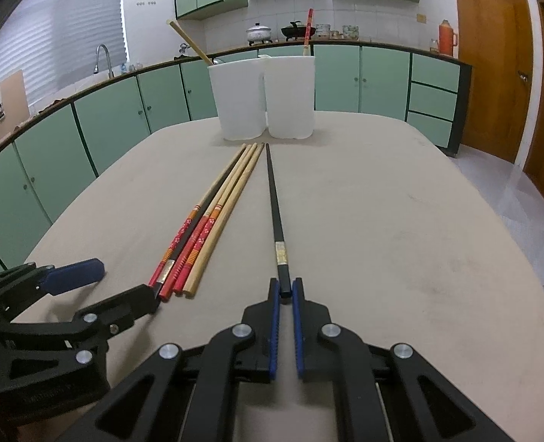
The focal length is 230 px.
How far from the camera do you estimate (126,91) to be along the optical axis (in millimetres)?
1129

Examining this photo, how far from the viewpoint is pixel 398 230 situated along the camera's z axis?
0.161m

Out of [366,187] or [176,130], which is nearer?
[366,187]

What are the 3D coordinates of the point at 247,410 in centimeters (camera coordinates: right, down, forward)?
(-1.3, 8.7, 8.1)

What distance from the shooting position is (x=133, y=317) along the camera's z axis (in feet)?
0.330

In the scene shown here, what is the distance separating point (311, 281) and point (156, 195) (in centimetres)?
19.5

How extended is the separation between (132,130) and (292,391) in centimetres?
167.8

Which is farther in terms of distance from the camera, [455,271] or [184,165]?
[184,165]

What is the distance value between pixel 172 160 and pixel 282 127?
0.166 m

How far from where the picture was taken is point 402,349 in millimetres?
59

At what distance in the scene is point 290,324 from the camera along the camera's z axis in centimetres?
11.5

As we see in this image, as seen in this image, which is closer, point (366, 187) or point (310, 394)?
point (310, 394)

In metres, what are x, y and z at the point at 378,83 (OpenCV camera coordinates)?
(0.745, -1.001, 1.342)

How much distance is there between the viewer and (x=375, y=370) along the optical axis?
5.7 centimetres

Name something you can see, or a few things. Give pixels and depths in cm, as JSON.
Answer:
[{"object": "black chopstick", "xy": [275, 208], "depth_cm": 19.1}, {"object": "holder", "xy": [264, 96], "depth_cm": 30.1}]

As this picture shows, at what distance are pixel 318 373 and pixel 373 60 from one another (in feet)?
5.953

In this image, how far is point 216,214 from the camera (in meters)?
0.192

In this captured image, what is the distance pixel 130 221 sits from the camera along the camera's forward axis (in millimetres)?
207
